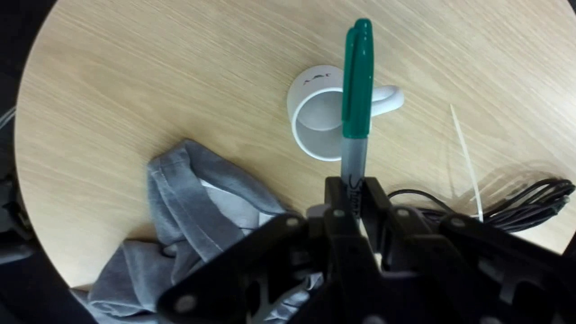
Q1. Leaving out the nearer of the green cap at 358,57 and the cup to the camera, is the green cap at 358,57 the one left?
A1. No

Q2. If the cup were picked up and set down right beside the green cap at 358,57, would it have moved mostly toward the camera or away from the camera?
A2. Toward the camera

